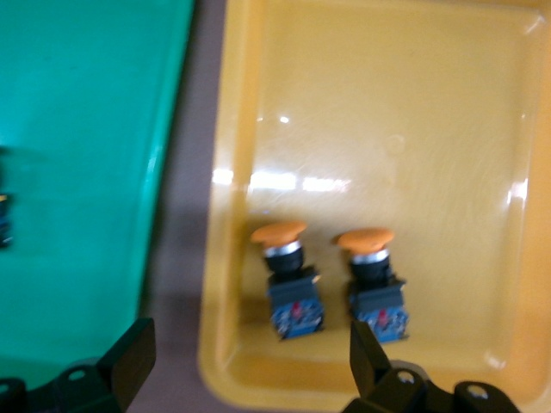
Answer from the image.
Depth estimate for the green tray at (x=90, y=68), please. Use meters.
0.248
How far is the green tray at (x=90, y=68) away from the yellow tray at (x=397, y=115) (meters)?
0.235
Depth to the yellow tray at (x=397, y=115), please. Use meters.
0.255
